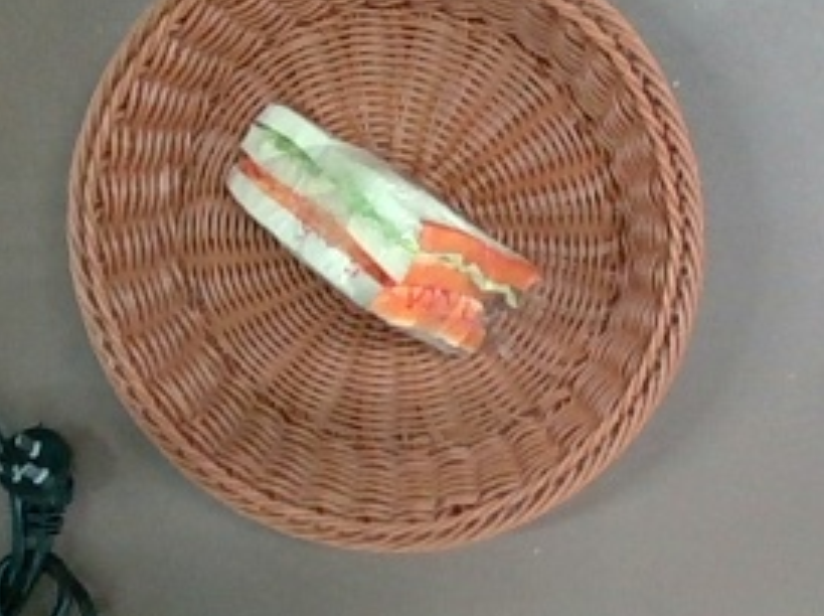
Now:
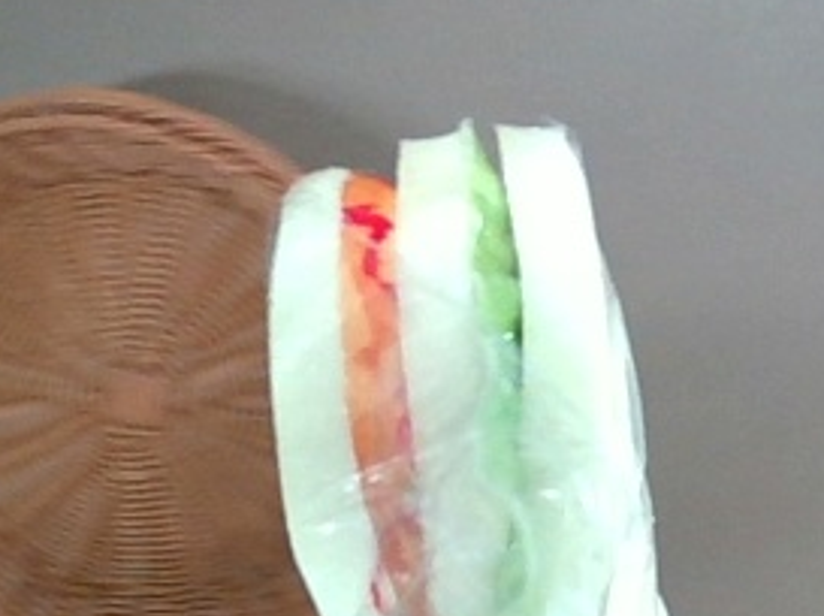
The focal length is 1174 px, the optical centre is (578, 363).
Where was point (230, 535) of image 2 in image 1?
[435, 394]
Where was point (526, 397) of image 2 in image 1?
out of view
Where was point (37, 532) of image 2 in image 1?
[240, 340]
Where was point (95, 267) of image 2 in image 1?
[394, 97]
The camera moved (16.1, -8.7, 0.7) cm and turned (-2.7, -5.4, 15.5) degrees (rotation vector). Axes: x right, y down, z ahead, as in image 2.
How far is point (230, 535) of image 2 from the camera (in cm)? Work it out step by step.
Match in image 1: (435, 394)
Lens distortion: small
Without the rotation = (435, 394) rotated by (2.7, 5.4, -15.5) degrees = (551, 361)
Shift in x = 551 - 230 = 321 px
Pixels from centre = 551 - 578 = -27 px
Depth = (focal length * move right - pixels from centre * move ahead) / shift = (1174 * 16.1 - (-27) * 0.7) / 321 = (18901.4 - (-18.9)) / 321 = 18920.3 / 321 = 58.9 cm
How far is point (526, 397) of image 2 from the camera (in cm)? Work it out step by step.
Match in image 1: out of view, so can't triangulate
Depth ≈ 15.0 cm
